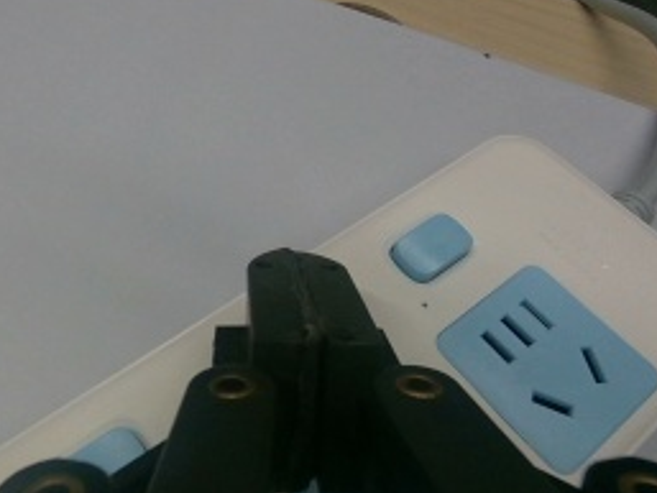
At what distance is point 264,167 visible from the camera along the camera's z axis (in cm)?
17.6

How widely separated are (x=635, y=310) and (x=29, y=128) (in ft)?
0.572

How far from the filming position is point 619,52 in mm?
254

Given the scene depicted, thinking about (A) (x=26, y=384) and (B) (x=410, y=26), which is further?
(B) (x=410, y=26)

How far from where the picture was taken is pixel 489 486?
0.057 metres

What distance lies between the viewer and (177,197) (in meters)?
0.164

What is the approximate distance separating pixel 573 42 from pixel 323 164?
0.139 meters

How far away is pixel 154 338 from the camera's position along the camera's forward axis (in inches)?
5.42

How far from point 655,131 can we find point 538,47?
6.2cm

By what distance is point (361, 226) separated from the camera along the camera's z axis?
0.132 m

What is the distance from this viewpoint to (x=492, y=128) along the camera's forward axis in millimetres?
202

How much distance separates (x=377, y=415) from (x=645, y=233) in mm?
102

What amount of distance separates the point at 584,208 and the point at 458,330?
0.050 meters

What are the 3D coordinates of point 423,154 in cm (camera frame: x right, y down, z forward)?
(3.0, -3.0, 19.0)

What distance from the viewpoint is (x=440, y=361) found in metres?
0.115

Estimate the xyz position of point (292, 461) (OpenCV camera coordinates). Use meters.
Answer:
(-0.005, 0.030, 0.077)

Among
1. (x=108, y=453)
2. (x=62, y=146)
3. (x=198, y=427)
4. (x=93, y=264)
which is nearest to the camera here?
(x=198, y=427)

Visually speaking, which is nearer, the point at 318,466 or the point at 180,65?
the point at 318,466

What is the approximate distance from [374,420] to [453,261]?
6.5cm

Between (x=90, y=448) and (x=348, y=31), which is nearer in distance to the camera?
(x=90, y=448)

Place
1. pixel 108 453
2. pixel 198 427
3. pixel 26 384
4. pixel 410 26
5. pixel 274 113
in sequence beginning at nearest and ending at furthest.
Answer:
pixel 198 427 < pixel 108 453 < pixel 26 384 < pixel 274 113 < pixel 410 26

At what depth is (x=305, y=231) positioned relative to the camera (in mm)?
165

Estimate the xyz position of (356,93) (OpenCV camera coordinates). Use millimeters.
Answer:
(9, -54, 202)
